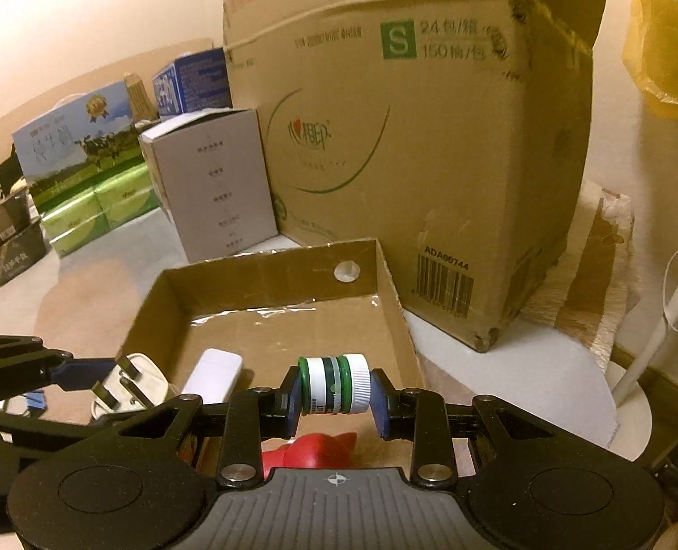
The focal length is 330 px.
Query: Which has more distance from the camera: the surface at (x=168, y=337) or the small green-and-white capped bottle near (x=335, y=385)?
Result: The surface at (x=168, y=337)
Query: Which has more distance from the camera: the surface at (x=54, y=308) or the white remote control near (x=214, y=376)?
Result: The surface at (x=54, y=308)
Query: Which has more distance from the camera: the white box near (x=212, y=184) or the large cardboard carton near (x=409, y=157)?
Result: The white box
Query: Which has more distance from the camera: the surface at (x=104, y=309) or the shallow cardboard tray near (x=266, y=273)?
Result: The surface at (x=104, y=309)
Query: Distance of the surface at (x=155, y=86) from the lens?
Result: 507 millimeters
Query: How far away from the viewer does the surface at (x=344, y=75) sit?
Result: 234 millimeters
